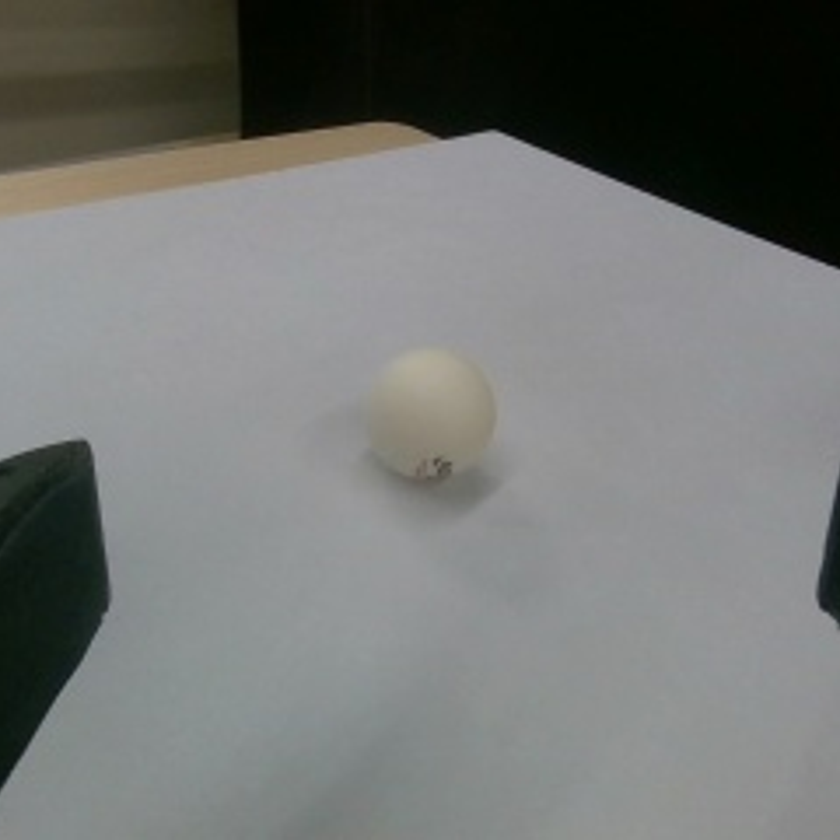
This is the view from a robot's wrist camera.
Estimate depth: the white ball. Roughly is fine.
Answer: 216 millimetres
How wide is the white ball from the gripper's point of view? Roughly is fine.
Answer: 37 millimetres
